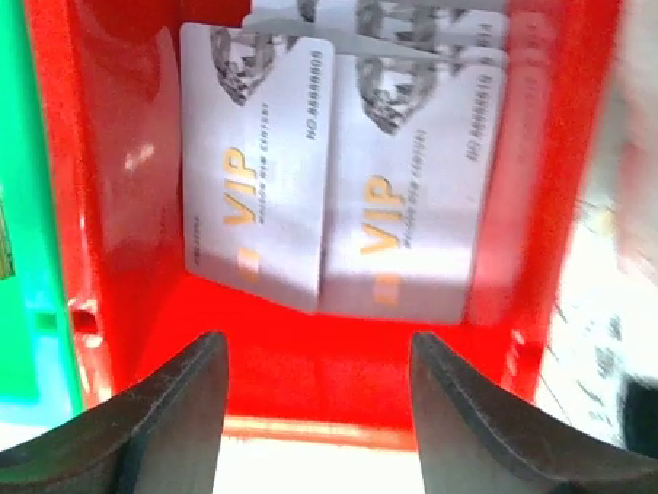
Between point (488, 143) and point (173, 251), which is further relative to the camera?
point (173, 251)

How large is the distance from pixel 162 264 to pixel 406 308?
0.081m

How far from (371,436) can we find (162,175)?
0.323 feet

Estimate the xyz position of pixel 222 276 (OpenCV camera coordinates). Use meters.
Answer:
(-0.037, 0.010, 0.216)

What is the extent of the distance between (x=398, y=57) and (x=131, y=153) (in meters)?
0.078

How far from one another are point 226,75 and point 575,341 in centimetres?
16.1

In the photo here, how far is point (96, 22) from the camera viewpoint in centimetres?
14.1

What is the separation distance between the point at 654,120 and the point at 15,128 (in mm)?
134

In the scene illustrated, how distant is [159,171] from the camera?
18.8 cm

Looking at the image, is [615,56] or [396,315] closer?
[615,56]

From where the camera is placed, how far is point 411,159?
0.622 ft

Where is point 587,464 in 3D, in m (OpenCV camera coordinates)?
(0.027, 0.023, 0.066)

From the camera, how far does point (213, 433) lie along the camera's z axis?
124 mm

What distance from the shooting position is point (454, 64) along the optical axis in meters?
0.178

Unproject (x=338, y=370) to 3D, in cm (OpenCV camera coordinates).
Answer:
(0.3, 3.8, 19.2)

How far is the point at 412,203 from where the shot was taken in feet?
0.642

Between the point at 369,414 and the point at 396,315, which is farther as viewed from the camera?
the point at 396,315

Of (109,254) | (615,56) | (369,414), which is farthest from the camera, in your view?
(369,414)

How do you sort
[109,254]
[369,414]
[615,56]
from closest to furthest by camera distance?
[615,56] < [109,254] < [369,414]

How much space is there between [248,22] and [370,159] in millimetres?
54

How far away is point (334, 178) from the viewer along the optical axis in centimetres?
19.4

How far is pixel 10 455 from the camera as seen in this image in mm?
73

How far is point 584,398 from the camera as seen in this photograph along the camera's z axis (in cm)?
24.9
